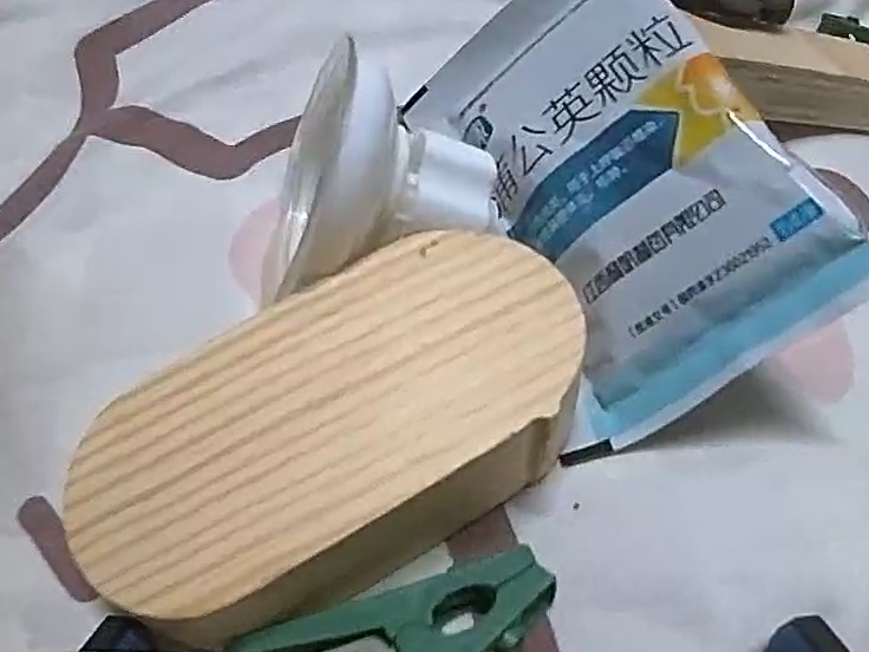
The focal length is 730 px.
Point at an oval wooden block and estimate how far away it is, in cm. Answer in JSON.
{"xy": [328, 424], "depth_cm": 10.7}
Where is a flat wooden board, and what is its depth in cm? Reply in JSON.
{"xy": [824, 87], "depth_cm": 16.5}
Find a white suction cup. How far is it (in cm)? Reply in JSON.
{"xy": [346, 158], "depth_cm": 11.3}
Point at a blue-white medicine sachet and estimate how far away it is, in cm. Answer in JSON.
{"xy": [653, 188], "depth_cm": 12.0}
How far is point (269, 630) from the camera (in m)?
0.10
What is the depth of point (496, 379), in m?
0.11
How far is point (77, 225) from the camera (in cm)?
15.5
